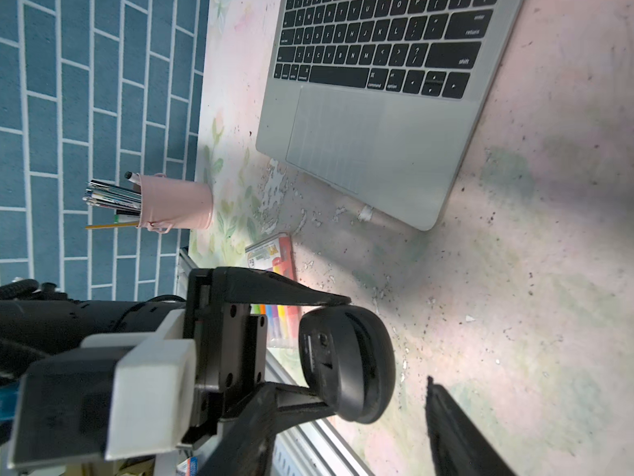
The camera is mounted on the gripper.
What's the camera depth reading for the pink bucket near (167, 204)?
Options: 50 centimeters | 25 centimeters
50 centimeters
